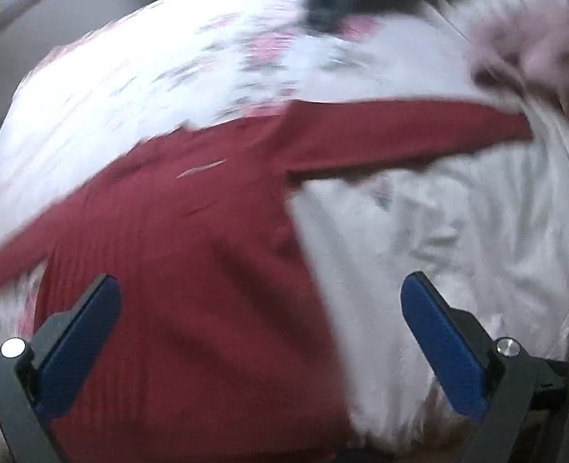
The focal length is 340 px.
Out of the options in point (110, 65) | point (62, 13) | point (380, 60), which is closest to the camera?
point (380, 60)

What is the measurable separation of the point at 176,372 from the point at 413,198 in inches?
14.82

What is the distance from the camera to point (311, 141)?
0.52 m

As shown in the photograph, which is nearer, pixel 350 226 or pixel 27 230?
pixel 350 226

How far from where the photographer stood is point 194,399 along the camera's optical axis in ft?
1.19

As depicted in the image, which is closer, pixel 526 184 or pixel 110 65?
pixel 526 184

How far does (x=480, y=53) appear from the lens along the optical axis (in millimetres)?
484

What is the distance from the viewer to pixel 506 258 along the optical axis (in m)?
0.35

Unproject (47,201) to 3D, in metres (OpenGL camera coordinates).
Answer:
(-0.551, 0.053, -0.656)

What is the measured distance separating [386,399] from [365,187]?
0.28 m

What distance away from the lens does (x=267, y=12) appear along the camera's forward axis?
0.84m

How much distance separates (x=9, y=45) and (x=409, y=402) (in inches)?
104.17

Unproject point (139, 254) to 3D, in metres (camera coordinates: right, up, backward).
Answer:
(-0.222, -0.040, -0.493)

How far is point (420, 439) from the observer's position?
1.072 feet

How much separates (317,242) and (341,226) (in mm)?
37

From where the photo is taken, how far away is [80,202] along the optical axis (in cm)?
60.7

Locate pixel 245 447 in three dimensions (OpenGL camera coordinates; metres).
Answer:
(-0.038, -0.242, -0.322)

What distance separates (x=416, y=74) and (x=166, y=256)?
21.01 inches

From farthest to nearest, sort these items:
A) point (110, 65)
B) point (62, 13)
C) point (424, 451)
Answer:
point (62, 13)
point (110, 65)
point (424, 451)

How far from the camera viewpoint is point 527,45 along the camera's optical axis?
0.41 meters

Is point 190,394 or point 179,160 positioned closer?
point 190,394

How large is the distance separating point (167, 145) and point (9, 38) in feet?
6.73

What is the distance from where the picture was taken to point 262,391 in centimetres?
35.2
